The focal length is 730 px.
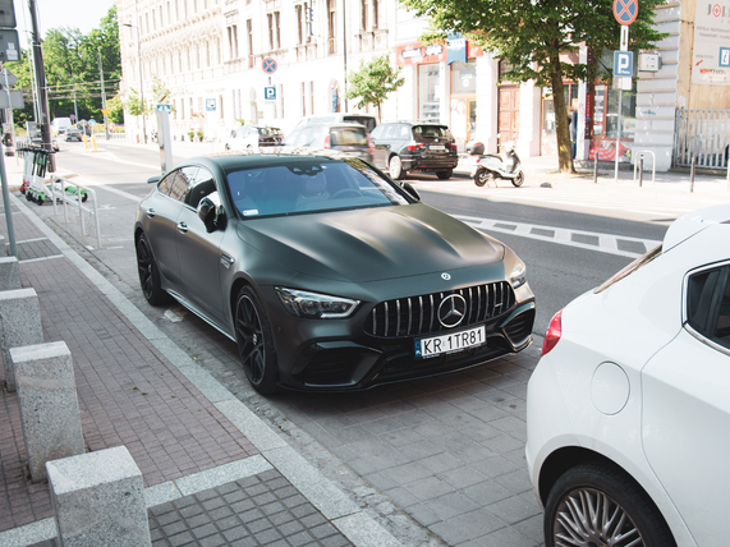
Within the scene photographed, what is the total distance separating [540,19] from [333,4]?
24.8 m

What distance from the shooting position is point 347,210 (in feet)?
18.6

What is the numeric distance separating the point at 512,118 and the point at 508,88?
1181 mm

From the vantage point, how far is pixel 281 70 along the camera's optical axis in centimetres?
4842

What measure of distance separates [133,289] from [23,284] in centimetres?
140

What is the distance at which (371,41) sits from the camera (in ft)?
124

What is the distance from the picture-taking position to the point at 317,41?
143ft

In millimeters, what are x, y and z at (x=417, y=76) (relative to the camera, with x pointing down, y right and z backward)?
(-9404, 2498, -34477)

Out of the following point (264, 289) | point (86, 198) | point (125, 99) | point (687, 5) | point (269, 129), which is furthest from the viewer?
point (125, 99)

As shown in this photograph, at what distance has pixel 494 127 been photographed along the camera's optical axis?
30.0 metres

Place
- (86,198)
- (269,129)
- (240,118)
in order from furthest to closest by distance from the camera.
1. (240,118)
2. (269,129)
3. (86,198)

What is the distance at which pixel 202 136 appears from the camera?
60.7 m

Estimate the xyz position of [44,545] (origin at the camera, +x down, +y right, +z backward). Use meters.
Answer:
(1.20, -1.42, -3.23)

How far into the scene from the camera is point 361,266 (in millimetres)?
4595

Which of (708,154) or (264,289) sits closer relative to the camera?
(264,289)

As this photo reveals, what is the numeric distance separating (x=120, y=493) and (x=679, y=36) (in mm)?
22995

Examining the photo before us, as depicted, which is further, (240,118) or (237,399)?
(240,118)

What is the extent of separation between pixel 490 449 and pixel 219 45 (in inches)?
2385

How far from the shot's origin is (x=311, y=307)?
14.5 feet

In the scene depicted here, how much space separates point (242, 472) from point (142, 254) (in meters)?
4.36

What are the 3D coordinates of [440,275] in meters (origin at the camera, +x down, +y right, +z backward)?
(0.01, 0.48, -4.61)

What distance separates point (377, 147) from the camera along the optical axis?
74.9 ft

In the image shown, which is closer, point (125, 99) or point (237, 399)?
point (237, 399)
